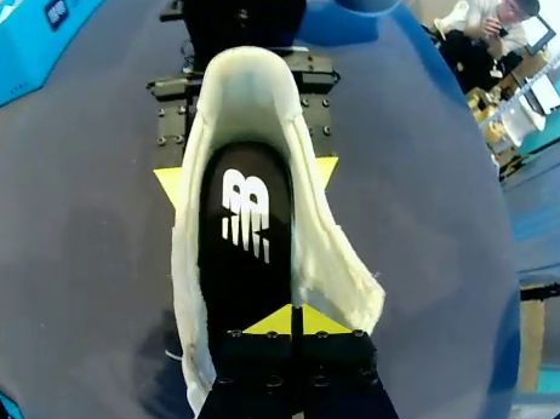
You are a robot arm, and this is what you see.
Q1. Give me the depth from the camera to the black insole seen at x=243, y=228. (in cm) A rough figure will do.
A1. 15

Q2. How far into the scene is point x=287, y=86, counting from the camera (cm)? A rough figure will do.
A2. 11

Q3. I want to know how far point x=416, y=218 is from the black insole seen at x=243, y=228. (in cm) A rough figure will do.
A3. 17

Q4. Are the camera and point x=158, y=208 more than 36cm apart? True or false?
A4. False

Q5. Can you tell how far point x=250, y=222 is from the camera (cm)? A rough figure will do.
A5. 15

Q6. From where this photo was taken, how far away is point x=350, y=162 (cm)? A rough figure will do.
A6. 23

